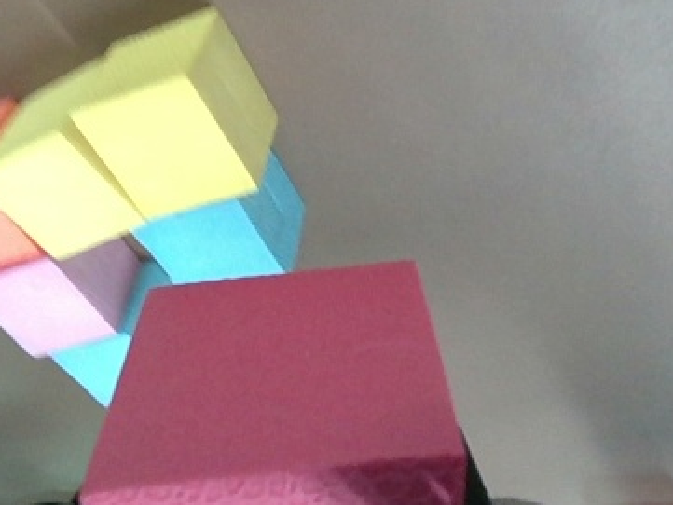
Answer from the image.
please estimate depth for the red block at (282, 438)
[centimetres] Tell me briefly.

11.9 cm, roughly.

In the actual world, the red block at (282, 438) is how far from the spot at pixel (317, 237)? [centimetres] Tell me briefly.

roughly 30.2 cm

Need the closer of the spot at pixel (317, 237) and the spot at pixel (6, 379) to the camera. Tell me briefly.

That would be the spot at pixel (317, 237).

